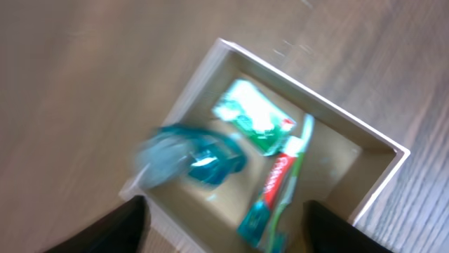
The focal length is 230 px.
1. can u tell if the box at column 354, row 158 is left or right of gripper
Right.
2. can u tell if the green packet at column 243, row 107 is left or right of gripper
Right.
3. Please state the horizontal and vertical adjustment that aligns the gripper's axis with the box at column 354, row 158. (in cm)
The sideways and vertical offset from the gripper's axis to the box at column 354, row 158 is 15.6 cm to the right and 8.1 cm down.
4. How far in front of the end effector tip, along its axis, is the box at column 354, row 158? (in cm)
That'd be 15.8 cm.
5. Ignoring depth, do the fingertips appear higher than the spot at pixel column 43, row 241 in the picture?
Yes.
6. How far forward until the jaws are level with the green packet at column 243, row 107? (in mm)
The green packet at column 243, row 107: 192 mm.
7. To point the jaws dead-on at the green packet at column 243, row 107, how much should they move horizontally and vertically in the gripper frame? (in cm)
It's 2.3 cm to the right and 3.0 cm down in the gripper's frame.
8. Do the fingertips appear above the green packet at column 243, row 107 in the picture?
No.
